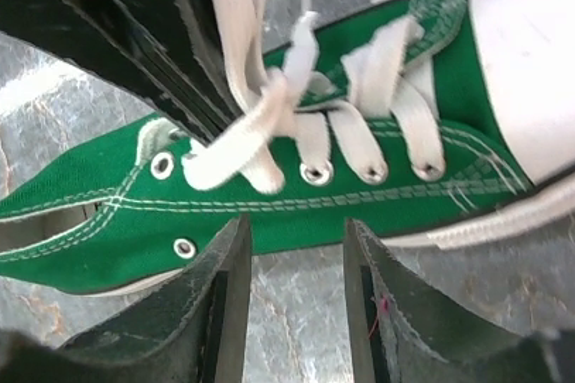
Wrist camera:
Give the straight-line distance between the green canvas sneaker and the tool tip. The gap is 0.063 meters.
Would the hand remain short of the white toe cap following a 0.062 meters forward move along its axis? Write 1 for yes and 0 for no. 0
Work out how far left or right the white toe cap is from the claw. I'd say 0.079 meters right.
